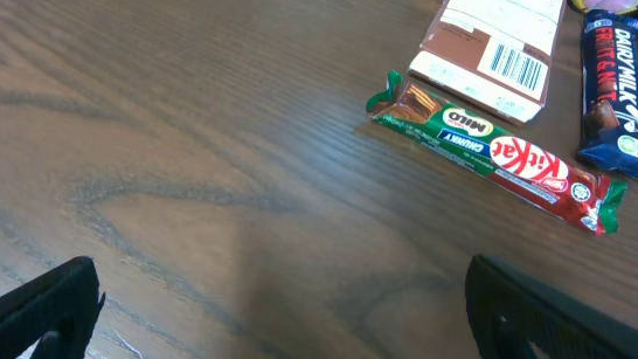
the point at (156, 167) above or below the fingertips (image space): above
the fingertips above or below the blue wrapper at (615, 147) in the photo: below
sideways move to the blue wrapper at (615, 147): right by 18.7 cm
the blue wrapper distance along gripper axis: 11.9 cm
